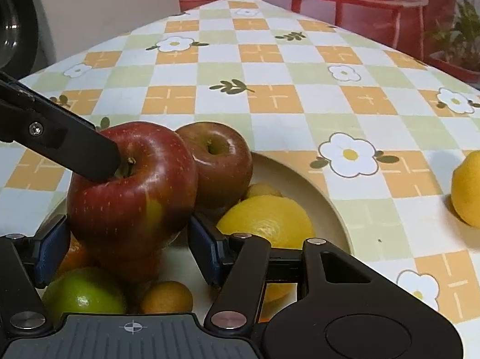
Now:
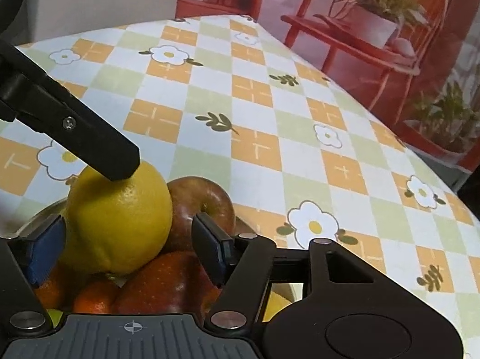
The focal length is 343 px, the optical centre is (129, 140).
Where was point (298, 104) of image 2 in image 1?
[309, 53]
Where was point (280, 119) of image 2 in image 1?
[293, 70]
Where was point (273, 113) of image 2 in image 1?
[285, 66]
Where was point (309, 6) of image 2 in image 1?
out of view
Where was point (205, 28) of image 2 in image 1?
[205, 14]
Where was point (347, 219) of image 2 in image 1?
[382, 141]
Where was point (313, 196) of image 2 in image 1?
[341, 127]
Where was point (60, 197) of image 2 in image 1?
hidden
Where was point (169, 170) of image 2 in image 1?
hidden
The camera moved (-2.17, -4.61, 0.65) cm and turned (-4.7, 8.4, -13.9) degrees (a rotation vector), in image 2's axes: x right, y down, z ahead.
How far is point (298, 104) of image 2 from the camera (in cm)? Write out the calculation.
Same point in image 1: (309, 53)
Lens distortion: too large to triangulate
Depth ≈ 40.2 cm
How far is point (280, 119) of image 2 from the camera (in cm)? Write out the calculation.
Same point in image 1: (293, 70)
Lens distortion: too large to triangulate
Depth ≈ 37.0 cm
